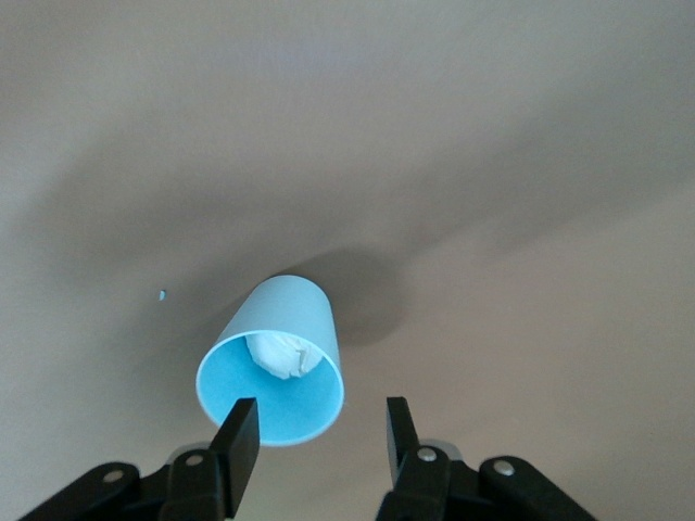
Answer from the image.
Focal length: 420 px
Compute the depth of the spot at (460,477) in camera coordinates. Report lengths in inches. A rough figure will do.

4 in

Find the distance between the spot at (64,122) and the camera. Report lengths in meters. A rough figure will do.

0.24 m

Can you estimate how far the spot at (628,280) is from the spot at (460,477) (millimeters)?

239 mm

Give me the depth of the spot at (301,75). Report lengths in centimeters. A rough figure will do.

23 cm

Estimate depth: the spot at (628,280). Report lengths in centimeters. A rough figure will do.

28 cm

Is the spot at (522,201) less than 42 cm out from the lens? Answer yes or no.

yes

